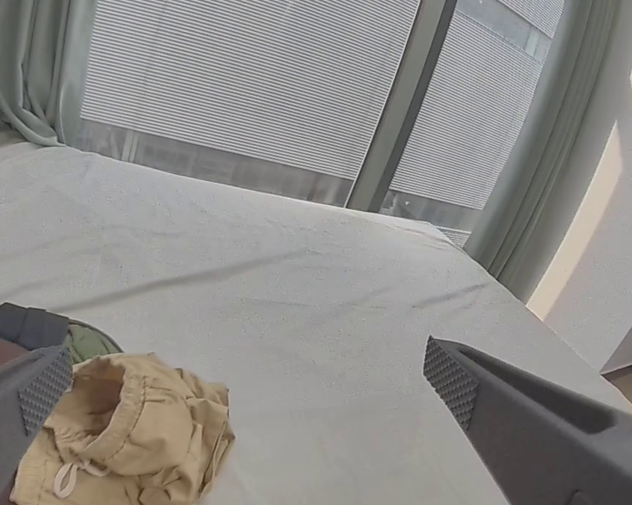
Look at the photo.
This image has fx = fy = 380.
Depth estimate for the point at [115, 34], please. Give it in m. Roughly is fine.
1.0
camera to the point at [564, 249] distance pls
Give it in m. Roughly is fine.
2.0
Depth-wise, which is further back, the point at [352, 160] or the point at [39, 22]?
point at [352, 160]
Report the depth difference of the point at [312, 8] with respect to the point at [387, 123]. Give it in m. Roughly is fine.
-0.4
